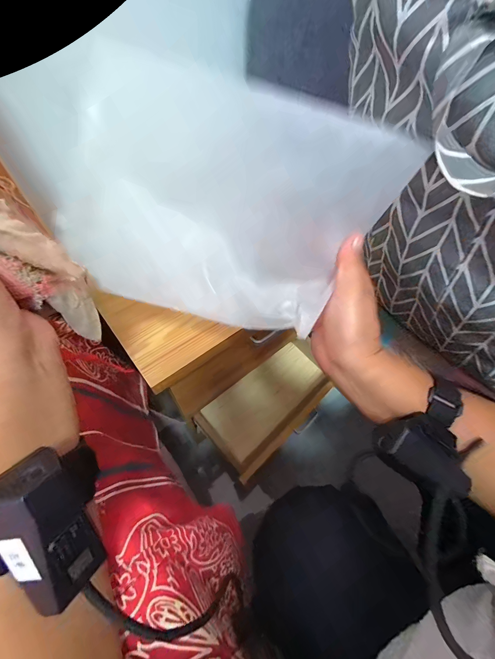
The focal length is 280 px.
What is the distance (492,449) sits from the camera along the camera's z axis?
232 mm

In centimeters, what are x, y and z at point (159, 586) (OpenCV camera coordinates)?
(-6.8, 19.8, 21.6)

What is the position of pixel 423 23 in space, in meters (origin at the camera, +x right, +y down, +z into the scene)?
(0.119, -0.208, 0.191)

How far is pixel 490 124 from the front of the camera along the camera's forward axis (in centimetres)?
18.5

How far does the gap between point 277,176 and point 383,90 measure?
129mm

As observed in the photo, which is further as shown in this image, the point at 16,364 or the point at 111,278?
the point at 111,278

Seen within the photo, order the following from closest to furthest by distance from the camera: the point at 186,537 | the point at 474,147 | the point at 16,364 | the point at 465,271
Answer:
1. the point at 16,364
2. the point at 474,147
3. the point at 186,537
4. the point at 465,271

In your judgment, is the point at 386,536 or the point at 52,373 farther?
the point at 386,536

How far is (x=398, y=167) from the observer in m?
0.206

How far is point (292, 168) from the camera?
0.225 m

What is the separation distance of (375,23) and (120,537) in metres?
0.449

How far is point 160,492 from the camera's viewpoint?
296mm

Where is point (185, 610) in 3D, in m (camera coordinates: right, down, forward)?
(-0.047, 0.213, 0.213)

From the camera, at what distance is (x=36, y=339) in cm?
16.7

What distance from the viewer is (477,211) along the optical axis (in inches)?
9.56

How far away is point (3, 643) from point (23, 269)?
200mm

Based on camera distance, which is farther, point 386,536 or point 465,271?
point 386,536

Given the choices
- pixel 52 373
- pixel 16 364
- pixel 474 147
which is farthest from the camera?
pixel 474 147

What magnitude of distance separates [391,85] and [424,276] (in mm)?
183

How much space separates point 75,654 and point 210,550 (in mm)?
129

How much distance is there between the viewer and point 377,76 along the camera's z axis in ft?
0.815

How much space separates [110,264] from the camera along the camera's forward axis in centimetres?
25.9

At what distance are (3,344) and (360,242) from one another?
0.262 m
